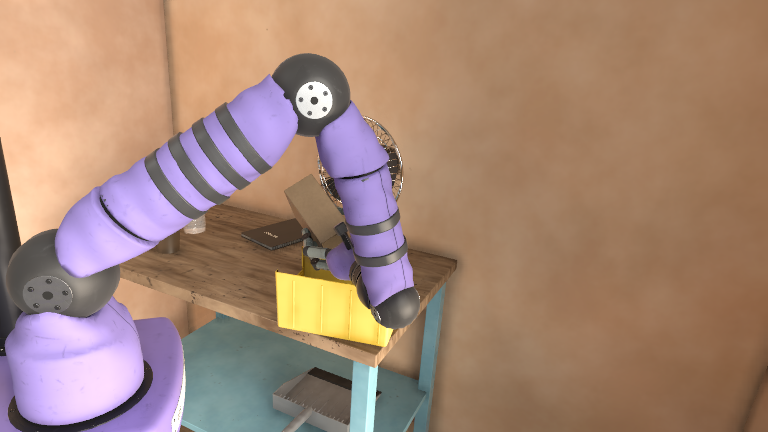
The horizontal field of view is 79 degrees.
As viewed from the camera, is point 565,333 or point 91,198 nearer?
point 91,198

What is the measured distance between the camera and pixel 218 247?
1313mm

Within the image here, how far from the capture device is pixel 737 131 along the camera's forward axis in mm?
989

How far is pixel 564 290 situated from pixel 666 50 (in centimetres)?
61.1

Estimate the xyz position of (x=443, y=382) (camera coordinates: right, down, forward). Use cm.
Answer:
(18.7, 52.4, 147.7)

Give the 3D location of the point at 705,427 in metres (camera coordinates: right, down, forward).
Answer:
(0.805, 0.529, 1.174)

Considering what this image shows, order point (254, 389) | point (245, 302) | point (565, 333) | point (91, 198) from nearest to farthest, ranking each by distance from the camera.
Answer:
point (91, 198) < point (245, 302) < point (565, 333) < point (254, 389)

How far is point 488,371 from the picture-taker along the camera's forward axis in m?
1.398

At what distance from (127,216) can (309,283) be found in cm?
42.3

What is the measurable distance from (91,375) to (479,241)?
970 millimetres

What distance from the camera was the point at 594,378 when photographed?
1264 millimetres

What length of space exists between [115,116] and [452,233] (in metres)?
1.111

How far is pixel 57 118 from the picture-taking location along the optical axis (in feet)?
4.339

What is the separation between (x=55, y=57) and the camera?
128.7cm

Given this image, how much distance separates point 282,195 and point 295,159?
139 mm

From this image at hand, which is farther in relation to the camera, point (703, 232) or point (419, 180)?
point (419, 180)

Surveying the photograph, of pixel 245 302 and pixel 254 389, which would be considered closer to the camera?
pixel 245 302

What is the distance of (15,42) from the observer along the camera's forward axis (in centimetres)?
119.6

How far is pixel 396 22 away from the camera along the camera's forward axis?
48.81 inches

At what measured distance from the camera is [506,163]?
47.77 inches

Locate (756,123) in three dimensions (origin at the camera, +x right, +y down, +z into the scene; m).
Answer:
(0.772, -0.192, 0.972)

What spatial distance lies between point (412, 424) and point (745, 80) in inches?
52.08

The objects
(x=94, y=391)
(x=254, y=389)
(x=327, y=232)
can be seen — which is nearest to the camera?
(x=94, y=391)
